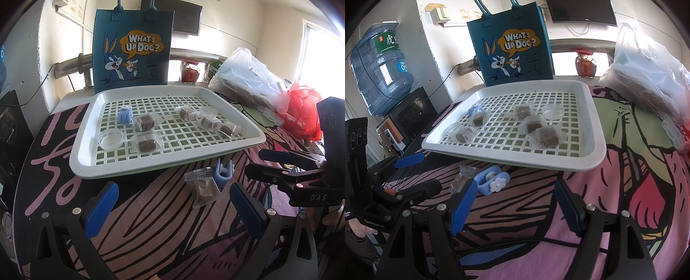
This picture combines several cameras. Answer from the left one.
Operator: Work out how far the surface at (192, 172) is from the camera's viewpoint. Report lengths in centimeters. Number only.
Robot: 15.5
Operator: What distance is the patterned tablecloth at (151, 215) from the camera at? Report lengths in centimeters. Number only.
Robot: 12.6
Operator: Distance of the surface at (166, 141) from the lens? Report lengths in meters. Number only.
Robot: 0.201
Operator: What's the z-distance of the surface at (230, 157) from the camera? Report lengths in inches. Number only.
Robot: 8.2
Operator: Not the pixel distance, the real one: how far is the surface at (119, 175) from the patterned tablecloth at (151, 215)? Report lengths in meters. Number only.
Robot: 0.055
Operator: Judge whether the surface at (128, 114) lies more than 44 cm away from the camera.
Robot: no
